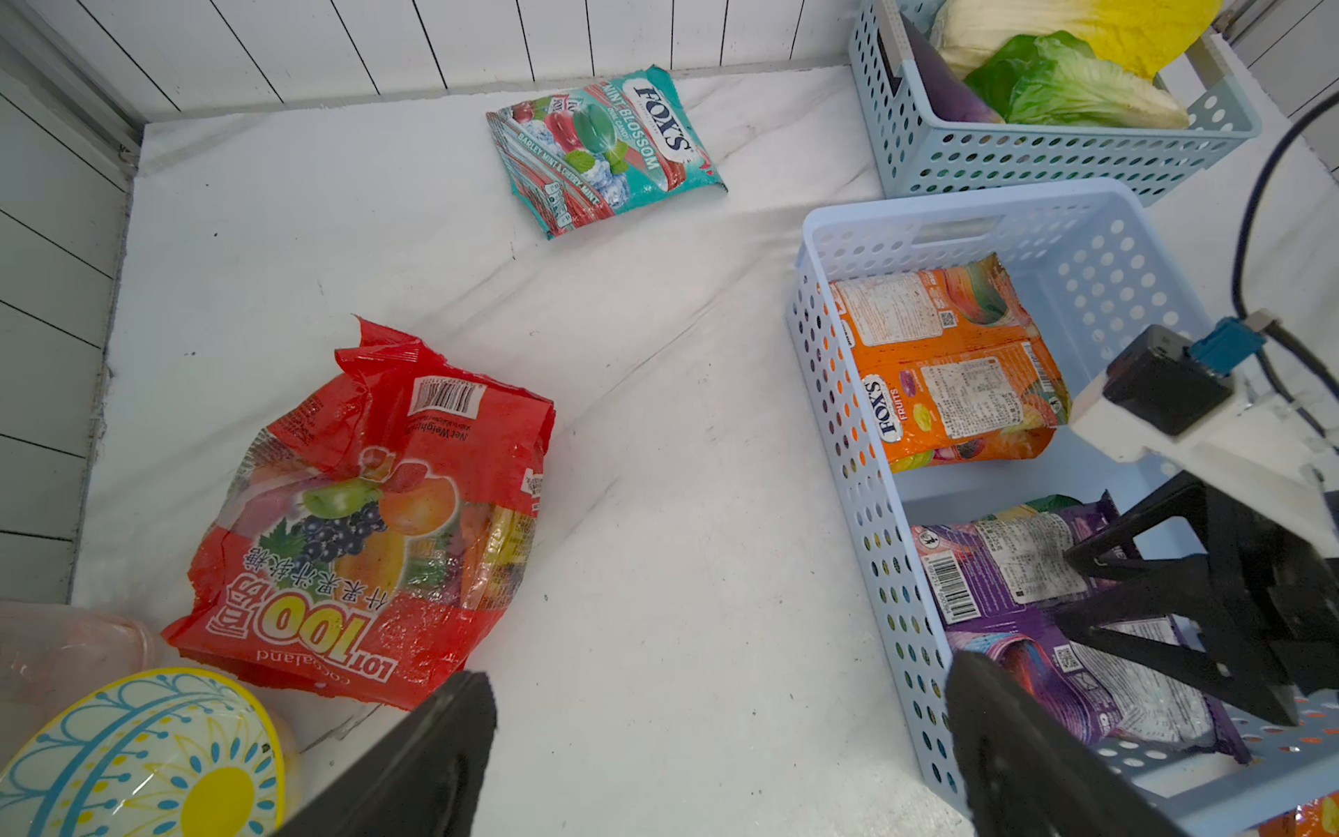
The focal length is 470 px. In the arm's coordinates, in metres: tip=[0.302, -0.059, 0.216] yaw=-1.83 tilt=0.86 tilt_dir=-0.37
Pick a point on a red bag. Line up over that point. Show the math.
Red bag: pixel (368, 522)
Where the gripper would land: (652, 644)
Offset right in the image: about -0.140 m
Offset up in the image: about 0.053 m
Image right, in the arm's axes = (cos(yaw), sin(yaw)) = (cos(-1.83), sin(-1.83)) = (-0.256, -0.967)
Image up, in the arm's axes = (-sin(yaw), cos(yaw)) = (0.967, -0.256)
Move = offset right * image right + offset up * image up = -0.140 * (-0.256, -0.967) + 0.053 * (0.967, -0.256) = (0.087, 0.122) m
Goal = tip + move = (0.302, -0.059) + (0.087, 0.122) = (0.389, 0.063) m
Distance to move = sqrt(0.087^2 + 0.122^2) = 0.150 m
Lined up before the move (within 0.02 m)? 0.150 >= 0.02, so no
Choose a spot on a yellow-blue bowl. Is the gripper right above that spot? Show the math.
Yellow-blue bowl: pixel (144, 755)
Where the gripper would land: (652, 644)
Offset right in the image: about -0.240 m
Offset up in the image: about -0.042 m
Image right, in the arm's axes = (cos(yaw), sin(yaw)) = (cos(-1.83), sin(-1.83)) = (-0.256, -0.967)
Image up, in the arm's axes = (-sin(yaw), cos(yaw)) = (0.967, -0.256)
Move = offset right * image right + offset up * image up = -0.240 * (-0.256, -0.967) + (-0.042) * (0.967, -0.256) = (0.021, 0.243) m
Goal = tip + move = (0.302, -0.059) + (0.021, 0.243) = (0.323, 0.184) m
Distance to move = sqrt(0.021^2 + 0.243^2) = 0.244 m
Lined up (within 0.02 m)? 0.244 >= 0.02, so no
